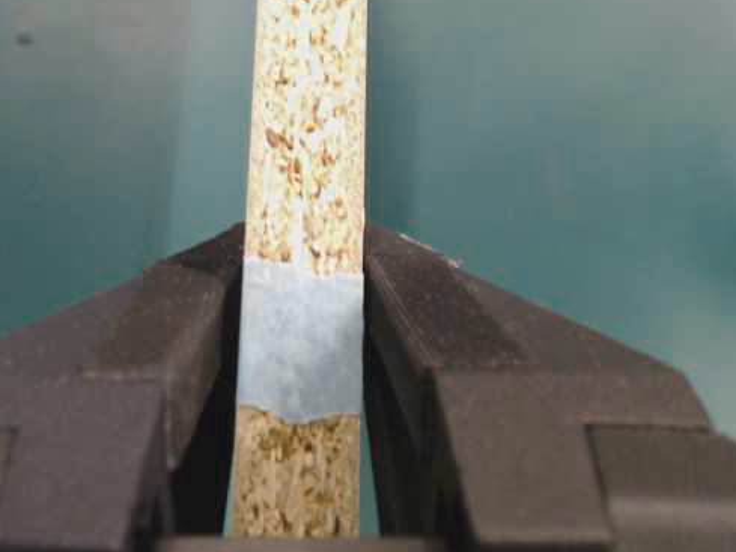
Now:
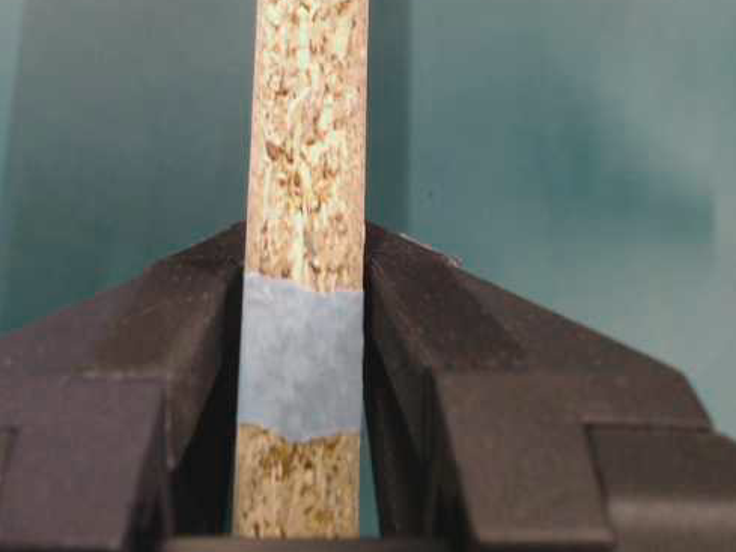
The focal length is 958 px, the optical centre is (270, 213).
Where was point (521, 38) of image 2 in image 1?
[696, 153]
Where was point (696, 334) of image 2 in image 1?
out of view
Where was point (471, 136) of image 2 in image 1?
[656, 230]
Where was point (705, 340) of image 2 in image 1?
out of view
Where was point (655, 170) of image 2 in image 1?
out of view
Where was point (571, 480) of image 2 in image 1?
on the gripper
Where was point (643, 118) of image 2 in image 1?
out of view
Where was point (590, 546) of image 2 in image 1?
on the gripper
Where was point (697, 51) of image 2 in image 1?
out of view
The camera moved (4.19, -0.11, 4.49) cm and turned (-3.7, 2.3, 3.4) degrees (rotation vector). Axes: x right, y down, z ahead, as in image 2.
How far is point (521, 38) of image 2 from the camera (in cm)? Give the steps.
In image 1: (696, 153)
Lens distortion: small
Without the rotation = (696, 153) rotated by (3.7, -2.3, -3.4) degrees = (647, 68)
Shift in x = 647 - 521 = 126 px
Pixels from centre = 647 - 270 = 377 px
Depth = (focal length · move right - pixels from centre · move ahead) / shift = (958 · 4.19 - 377 · 4.49) / 126 = (4014.02 - 1692.73) / 126 = 2321.29 / 126 = 18.4 cm
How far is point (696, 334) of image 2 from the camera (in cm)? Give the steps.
In image 1: out of view, so can't triangulate
Depth by eye ≈ 17.3 cm
